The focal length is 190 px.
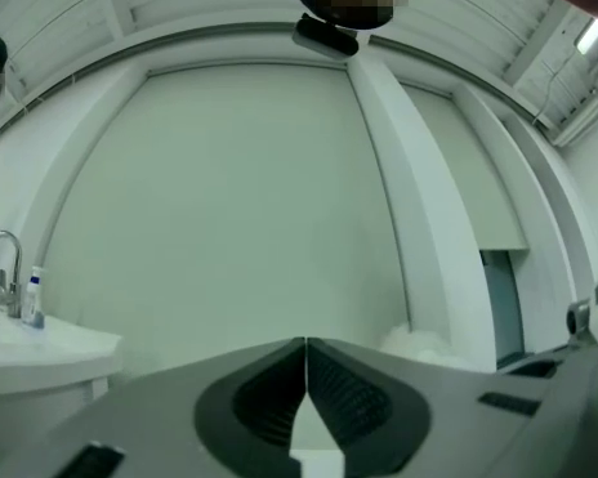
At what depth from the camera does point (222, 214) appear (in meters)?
0.713

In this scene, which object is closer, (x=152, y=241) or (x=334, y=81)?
(x=152, y=241)

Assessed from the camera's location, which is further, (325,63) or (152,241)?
(325,63)

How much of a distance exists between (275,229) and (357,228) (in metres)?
0.328

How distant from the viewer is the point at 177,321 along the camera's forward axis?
0.572 meters

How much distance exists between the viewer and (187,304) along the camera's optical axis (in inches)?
23.46

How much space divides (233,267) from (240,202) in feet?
0.825

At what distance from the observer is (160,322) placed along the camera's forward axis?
1.837ft

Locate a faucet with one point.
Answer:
(14, 294)

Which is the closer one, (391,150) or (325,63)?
(391,150)

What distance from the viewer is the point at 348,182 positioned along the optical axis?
825 millimetres

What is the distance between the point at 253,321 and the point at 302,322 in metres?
0.166

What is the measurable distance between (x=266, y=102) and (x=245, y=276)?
0.920 meters

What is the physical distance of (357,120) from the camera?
95.7 cm

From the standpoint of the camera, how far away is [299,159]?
83.4 centimetres

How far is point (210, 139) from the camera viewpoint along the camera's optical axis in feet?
2.688

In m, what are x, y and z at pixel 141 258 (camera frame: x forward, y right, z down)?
(0.619, -0.591, 0.069)

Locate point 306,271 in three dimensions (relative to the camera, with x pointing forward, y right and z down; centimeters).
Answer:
(68.9, 2.5, 11.6)
